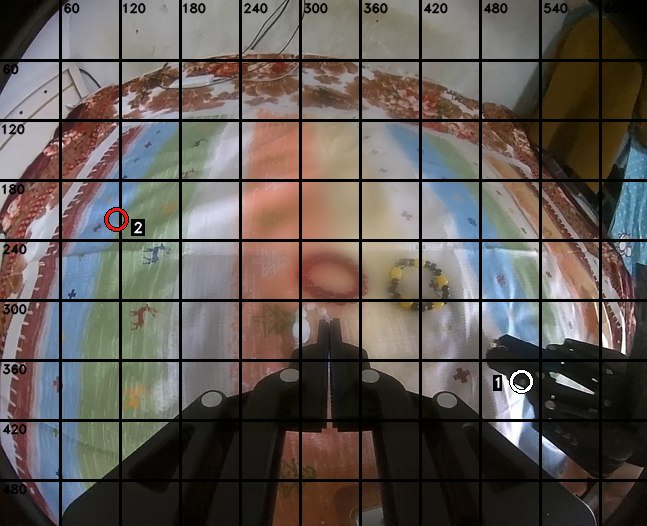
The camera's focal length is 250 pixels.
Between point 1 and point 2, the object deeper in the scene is point 2.
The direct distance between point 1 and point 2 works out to 478 millimetres.
